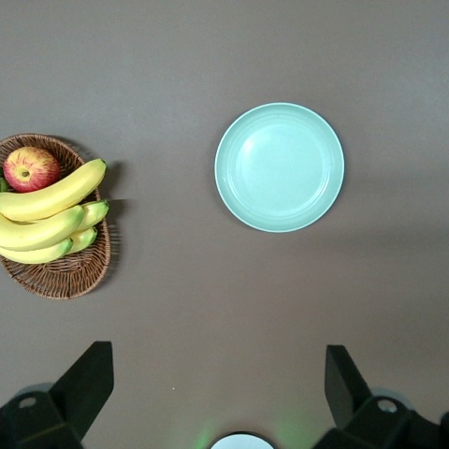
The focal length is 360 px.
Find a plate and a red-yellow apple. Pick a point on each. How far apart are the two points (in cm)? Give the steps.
Plate: at (280, 154), depth ~ 57.4 cm
Red-yellow apple: at (30, 168), depth ~ 53.3 cm
Gap across the image ~ 37.5 cm
Depth gap = 57.4 - 53.3 = 4.1 cm
Straight-line distance = sqrt(gap across the image**2 + depth gap**2) = sqrt(37.5**2 + 4.1**2) = 37.7 cm
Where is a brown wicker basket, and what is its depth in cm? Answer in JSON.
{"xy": [67, 278], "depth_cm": 63.4}
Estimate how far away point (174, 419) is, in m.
0.706
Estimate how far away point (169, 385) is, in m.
0.689
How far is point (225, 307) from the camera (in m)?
0.644
